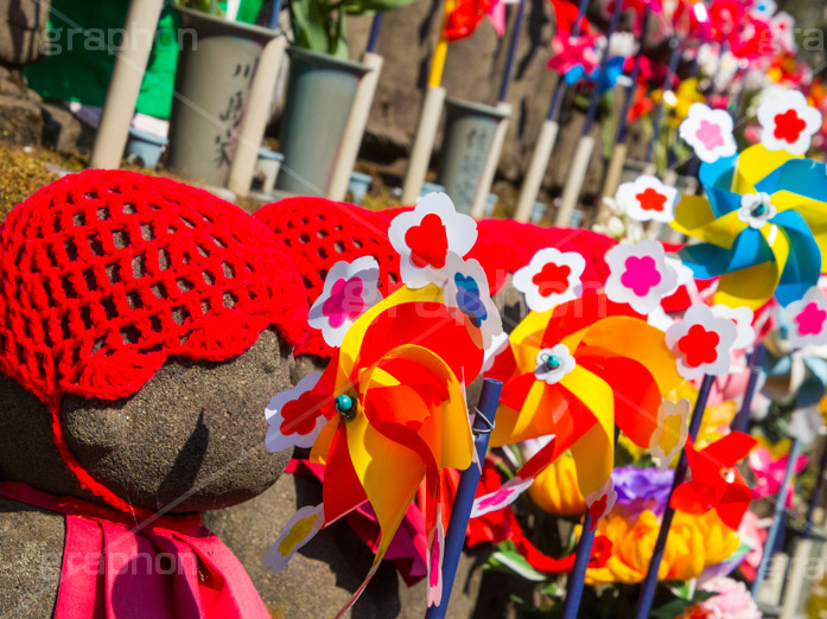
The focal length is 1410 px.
In the real world, how wide is the blue plastic stick at pixel <669, 512>?
Answer: 0.6 cm
what is distance between the pinwheel at pixel <394, 390> and the blue plastic stick at pixel <669, 512>
Answer: 30.2 cm
So how long's the grey vase at pixel <212, 93>?
Answer: 16.0 cm
Estimate the actual length of the pinwheel at pixel <394, 390>.
Answer: 25.7 cm
Tell me how far into the scene the pinwheel at pixel <394, 390> sits, measured from the camera.
Answer: 85.8 cm
